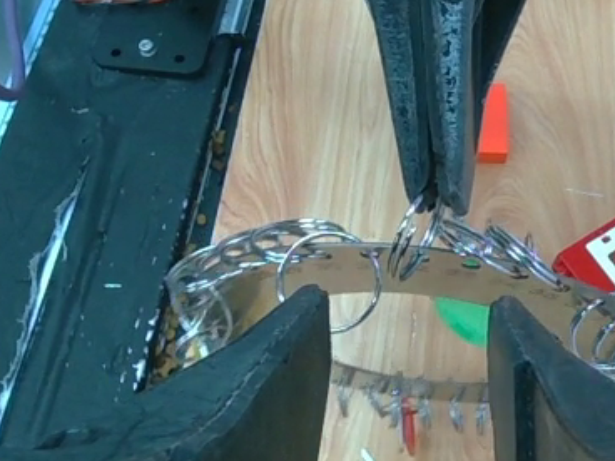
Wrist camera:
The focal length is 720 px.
- Work out whether the surface at (266, 101) or the surface at (443, 373) is the more distant one. Tell me briefly.
- The surface at (266, 101) is the farther one.
- Depth estimate for the surface at (557, 207), please. Tell me briefly.
- It's about 40.3 centimetres away.
- What depth does the camera see the surface at (171, 226) at? Tell me briefly.
- Roughly 42.9 centimetres from the viewpoint.
- Guess how far the surface at (199, 152) is from the lens. Tell me briefly.
- Close to 44.7 centimetres.
- Estimate the real-world distance between the surface at (266, 101) and the surface at (443, 373). Tell me briefly.
- It's about 20.2 centimetres.
- Estimate the camera's range to the surface at (472, 426). Tell me briefly.
- I'd say 35.6 centimetres.
- The surface at (522, 157): less than 20 centimetres from camera? Answer yes or no.
- No
